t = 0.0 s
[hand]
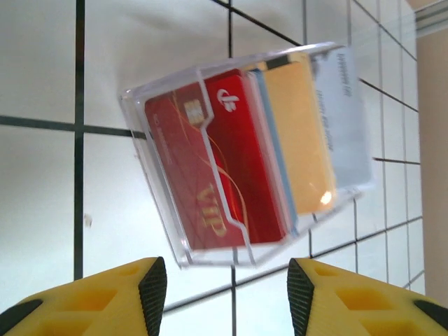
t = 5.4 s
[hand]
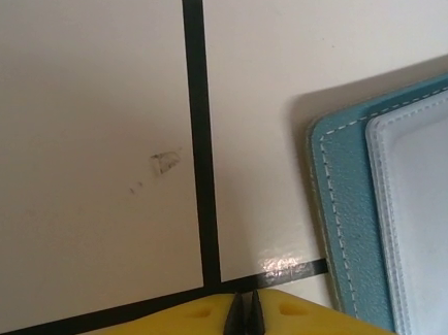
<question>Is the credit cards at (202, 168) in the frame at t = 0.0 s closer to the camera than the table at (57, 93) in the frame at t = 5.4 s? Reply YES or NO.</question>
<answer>NO</answer>
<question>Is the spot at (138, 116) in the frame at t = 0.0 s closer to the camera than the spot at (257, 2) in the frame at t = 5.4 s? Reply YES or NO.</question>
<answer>NO</answer>
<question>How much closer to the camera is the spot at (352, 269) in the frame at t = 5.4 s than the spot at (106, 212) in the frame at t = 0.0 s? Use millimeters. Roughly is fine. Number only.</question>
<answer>43</answer>
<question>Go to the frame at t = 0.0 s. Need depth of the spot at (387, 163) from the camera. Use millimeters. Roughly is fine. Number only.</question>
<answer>406</answer>
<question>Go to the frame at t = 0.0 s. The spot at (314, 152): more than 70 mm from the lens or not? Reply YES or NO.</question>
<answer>YES</answer>
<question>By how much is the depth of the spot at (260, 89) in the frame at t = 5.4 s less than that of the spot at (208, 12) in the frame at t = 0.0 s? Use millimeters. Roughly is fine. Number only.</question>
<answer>104</answer>
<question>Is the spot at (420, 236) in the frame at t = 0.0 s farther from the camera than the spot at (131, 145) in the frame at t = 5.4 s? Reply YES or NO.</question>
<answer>YES</answer>
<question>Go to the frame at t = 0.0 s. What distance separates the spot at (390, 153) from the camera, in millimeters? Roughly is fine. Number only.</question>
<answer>414</answer>
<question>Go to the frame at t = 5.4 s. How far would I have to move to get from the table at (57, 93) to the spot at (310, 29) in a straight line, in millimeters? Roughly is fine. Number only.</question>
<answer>52</answer>
